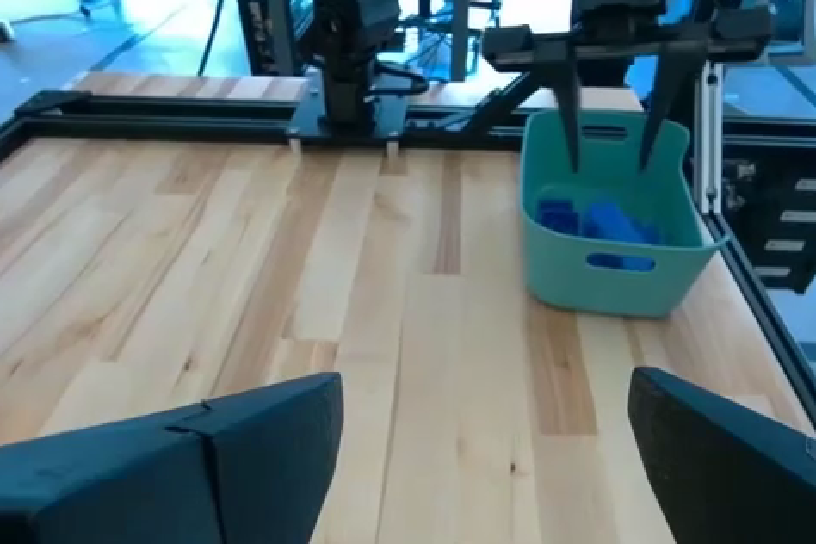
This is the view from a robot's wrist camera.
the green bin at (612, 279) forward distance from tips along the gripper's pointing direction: 0.28 m
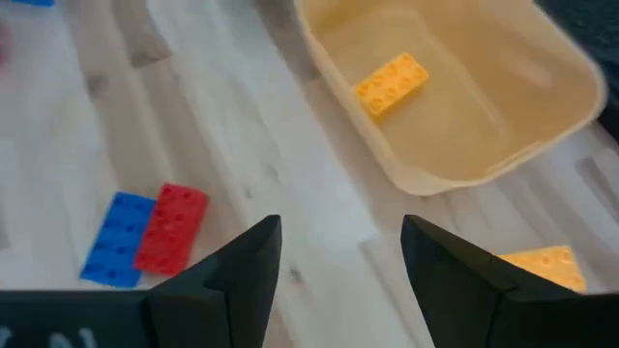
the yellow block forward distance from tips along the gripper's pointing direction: 0.18 m
